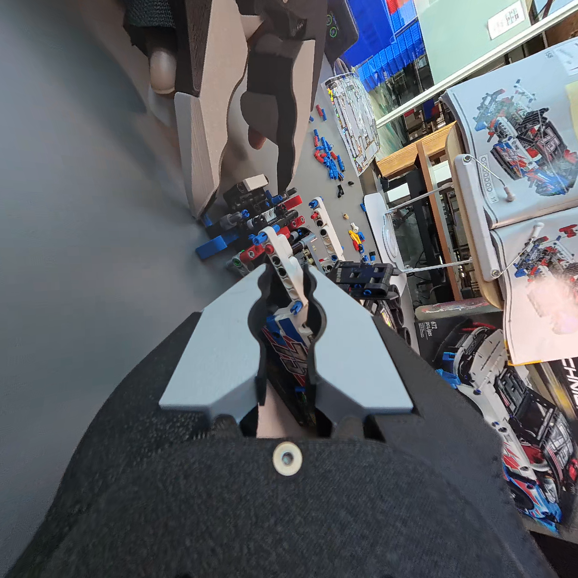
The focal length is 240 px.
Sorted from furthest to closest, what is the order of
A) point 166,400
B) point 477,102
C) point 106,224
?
point 477,102 > point 106,224 > point 166,400

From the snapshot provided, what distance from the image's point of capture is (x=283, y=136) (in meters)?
0.185

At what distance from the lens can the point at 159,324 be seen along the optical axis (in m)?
0.130

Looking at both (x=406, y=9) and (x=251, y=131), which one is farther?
(x=406, y=9)

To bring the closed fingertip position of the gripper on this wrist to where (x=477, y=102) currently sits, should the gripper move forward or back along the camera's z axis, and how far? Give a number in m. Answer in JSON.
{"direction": "forward", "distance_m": 0.233}

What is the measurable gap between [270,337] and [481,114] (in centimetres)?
49.2

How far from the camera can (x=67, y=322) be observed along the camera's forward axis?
0.333 feet

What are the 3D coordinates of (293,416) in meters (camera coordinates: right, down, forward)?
(0.003, 0.102, 0.193)

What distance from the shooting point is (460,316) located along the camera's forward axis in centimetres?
53.6

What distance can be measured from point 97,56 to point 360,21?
1.972ft

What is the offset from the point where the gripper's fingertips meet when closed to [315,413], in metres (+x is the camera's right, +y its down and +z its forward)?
(0.021, 0.112, 0.038)

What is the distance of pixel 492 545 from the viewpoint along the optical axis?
0.129 ft

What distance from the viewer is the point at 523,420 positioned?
44.6 cm

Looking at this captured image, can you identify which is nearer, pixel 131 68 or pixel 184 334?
pixel 184 334

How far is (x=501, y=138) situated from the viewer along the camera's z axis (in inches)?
14.95

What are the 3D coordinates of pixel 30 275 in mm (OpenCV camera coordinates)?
(-102, -6, 96)

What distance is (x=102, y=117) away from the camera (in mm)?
128

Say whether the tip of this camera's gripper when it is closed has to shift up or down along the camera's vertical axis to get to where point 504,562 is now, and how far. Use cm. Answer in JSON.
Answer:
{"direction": "down", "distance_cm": 5.7}

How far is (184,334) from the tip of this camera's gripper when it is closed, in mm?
83

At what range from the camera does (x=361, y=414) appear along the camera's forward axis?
63mm

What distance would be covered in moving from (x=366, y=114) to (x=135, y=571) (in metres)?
0.657

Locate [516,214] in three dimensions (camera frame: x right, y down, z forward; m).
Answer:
(0.355, -0.116, 0.379)

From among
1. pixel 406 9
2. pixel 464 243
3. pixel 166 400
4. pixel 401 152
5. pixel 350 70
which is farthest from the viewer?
pixel 406 9

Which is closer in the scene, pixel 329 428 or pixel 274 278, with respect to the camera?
pixel 274 278

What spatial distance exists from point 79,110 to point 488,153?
1.682 feet

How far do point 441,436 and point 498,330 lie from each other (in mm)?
584

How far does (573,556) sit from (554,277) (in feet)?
2.252
